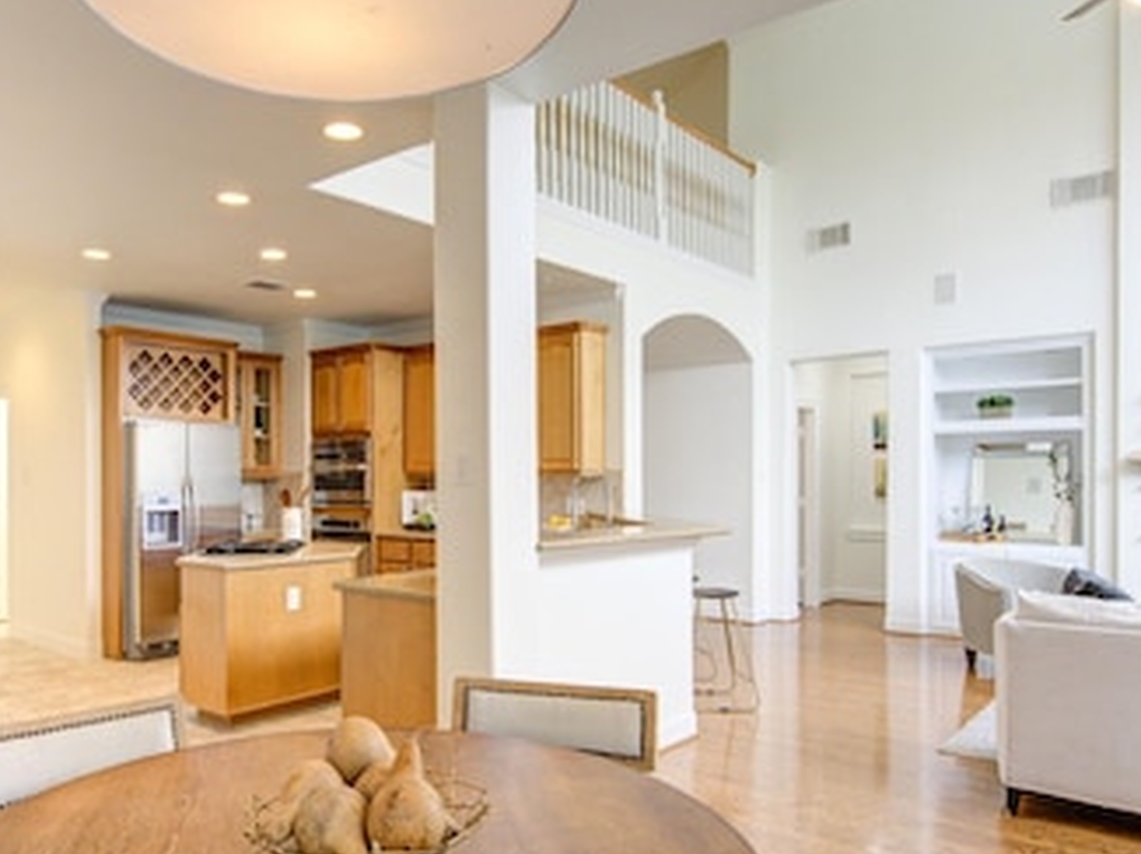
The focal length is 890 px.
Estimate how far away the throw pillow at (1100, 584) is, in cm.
444.7
